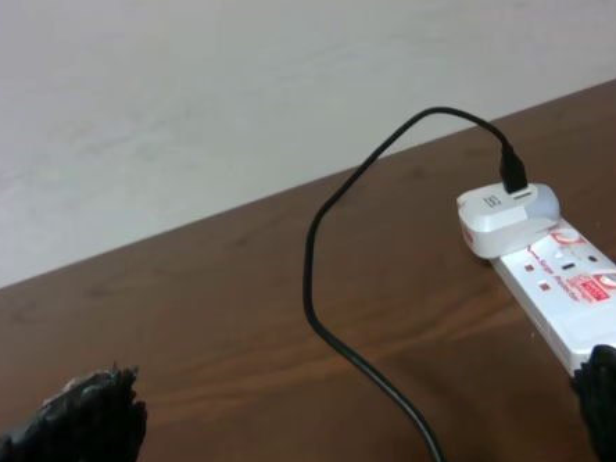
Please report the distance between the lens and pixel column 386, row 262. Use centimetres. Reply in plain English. Relative to the camera, pixel column 386, row 262 sits at a depth of 41.2 cm.
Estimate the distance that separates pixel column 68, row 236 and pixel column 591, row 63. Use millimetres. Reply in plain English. Pixel column 591, row 63 lies at a distance from pixel column 68, row 236 of about 747 mm.
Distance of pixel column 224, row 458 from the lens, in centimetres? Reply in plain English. The estimated depth of pixel column 224, row 458 from the camera is 29.9 cm.
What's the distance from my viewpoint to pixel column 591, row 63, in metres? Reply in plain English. The estimated depth of pixel column 591, row 63 from the camera is 0.552 m.
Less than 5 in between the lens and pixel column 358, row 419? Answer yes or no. No
